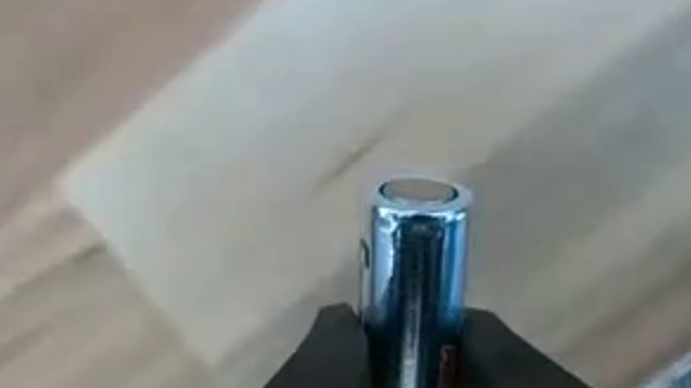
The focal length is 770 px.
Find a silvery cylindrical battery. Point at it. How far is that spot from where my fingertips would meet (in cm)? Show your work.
Where the fingertips would meet: pixel (411, 355), depth ≈ 11.0 cm
Silvery cylindrical battery: pixel (410, 348), depth ≈ 9.0 cm
Forward = object depth - fingertip depth = 9.0 - 11.0 = -2.0 cm
Right of the fingertips ≈ -0.2 cm
Down from the fingertips ≈ -0.4 cm
Straight-line distance = sqrt(forward^2 + right^2 + down^2) = sqrt((-2.0)^2 + (-0.2)^2 + (-0.4)^2) = 2.0 cm
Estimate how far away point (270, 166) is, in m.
0.129
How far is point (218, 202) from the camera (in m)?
0.131
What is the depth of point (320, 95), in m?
0.125
